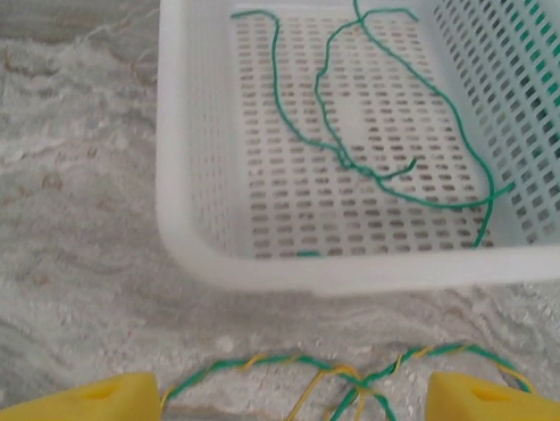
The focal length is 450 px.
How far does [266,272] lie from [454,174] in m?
0.219

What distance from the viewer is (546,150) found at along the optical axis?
0.292m

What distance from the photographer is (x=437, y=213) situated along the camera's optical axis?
0.320 meters

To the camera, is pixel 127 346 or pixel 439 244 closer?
pixel 127 346

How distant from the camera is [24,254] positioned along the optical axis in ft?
0.922

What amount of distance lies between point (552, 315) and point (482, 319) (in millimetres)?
51

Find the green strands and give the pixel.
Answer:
(372,126)

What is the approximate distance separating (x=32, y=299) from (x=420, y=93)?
1.080ft

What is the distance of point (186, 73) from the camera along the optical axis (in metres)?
0.238

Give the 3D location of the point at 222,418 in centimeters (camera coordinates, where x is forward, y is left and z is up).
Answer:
(24.2, 3.2, -11.5)

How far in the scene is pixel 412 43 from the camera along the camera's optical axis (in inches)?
16.28

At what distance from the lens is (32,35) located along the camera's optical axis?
1.259 ft

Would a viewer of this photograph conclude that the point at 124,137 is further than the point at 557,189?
Yes

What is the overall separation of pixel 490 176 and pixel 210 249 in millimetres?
242

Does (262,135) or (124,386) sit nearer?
(124,386)

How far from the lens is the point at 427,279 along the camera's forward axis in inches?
7.16

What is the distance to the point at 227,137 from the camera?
0.326 meters

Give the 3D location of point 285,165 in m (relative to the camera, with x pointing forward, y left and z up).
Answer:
(0.326, -0.004, 0.032)
